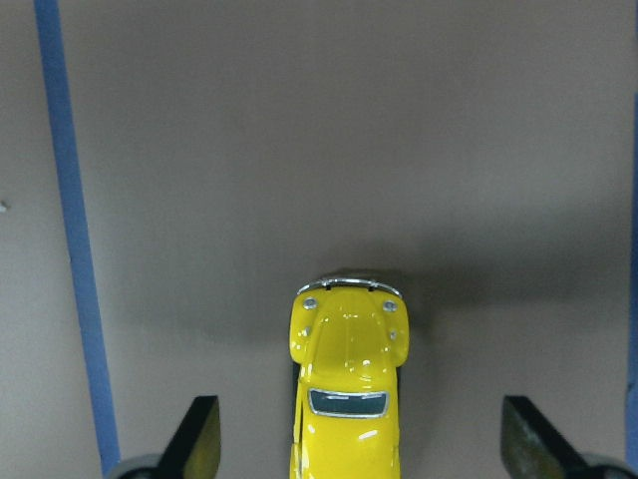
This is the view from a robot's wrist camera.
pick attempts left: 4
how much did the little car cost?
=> i can't tell its price from a photo.
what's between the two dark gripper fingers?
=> a toy car is between them, sitting on the flat surface.
What vertical correction in the tool frame aligns the tool tip with the point located at (299, 150)? Measure in metres.
=> 0.091 m up
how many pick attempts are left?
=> there are 4 pick attempts left.
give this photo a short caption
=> yellow toy car near a gripper
Left or right: where is the point located at (299, 150) relative to the jaws?
=> left
